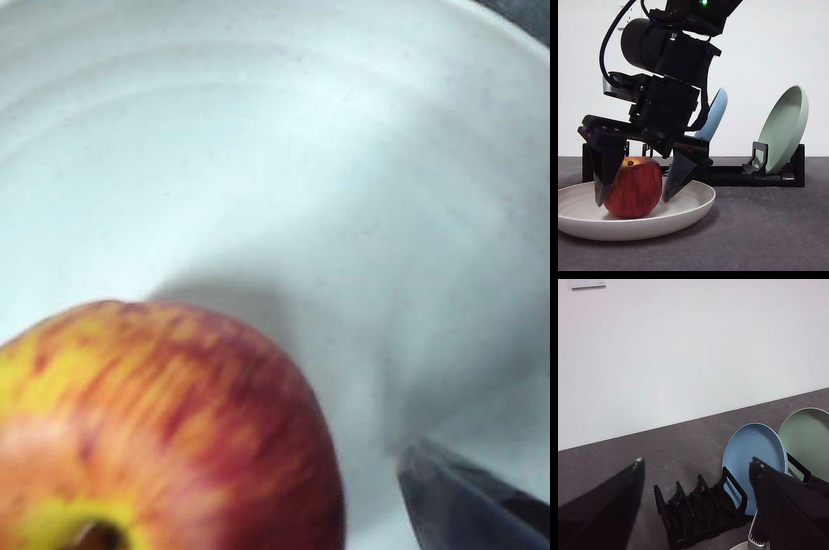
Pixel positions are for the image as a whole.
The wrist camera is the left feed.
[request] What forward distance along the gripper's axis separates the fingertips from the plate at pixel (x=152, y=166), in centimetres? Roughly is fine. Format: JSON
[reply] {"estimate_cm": 3}
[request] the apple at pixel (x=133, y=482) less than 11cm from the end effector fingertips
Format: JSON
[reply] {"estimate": true}
